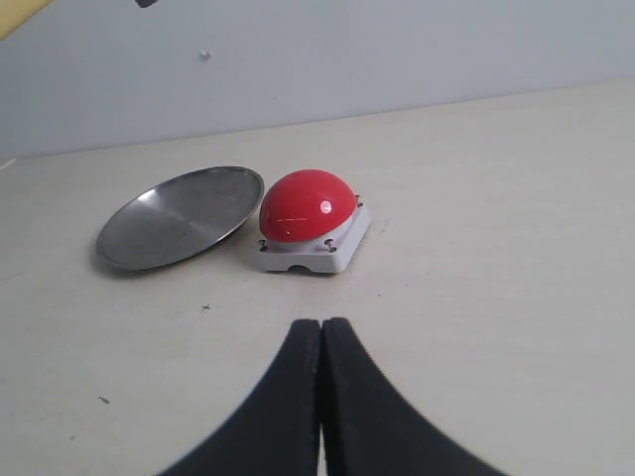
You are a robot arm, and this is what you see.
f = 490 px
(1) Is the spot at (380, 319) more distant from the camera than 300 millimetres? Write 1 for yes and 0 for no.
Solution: 1
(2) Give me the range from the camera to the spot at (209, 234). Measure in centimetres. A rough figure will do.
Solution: 55 centimetres.
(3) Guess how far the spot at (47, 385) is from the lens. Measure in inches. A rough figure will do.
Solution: 16 inches.
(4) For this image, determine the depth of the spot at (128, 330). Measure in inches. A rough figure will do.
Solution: 17 inches.
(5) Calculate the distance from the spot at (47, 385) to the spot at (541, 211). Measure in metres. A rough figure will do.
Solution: 0.44 metres.
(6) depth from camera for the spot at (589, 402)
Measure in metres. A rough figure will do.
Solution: 0.28 metres.
